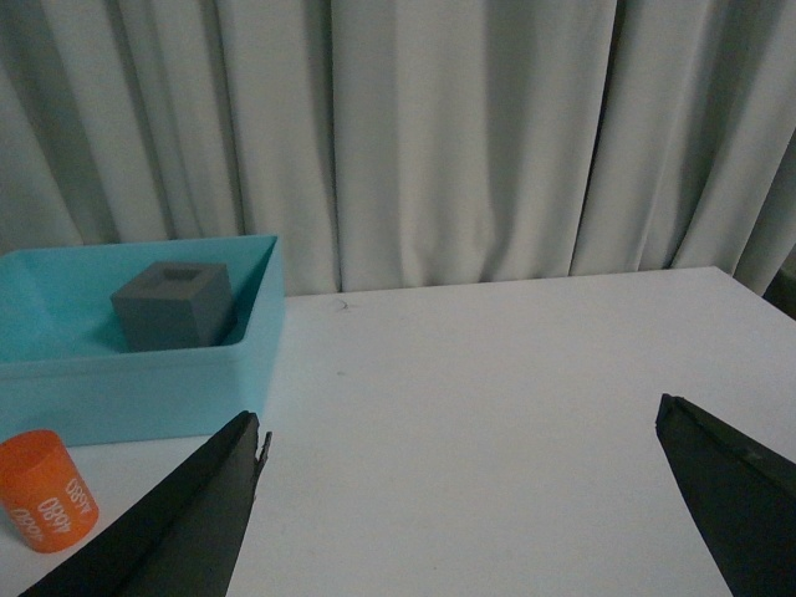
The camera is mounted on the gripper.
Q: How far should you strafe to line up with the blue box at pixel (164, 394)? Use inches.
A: Left by 8.3 in.
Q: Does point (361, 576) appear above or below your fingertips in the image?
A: Below.
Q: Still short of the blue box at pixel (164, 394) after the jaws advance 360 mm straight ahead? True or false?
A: False.
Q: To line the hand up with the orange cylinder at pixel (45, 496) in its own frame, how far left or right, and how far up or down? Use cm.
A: Left by 25.5 cm, down by 21.8 cm.
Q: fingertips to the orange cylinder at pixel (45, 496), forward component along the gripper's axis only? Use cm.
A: Approx. 15.2 cm.
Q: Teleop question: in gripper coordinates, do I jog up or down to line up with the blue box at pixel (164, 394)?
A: Down.
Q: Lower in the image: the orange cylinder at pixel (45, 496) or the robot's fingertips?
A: The orange cylinder at pixel (45, 496).
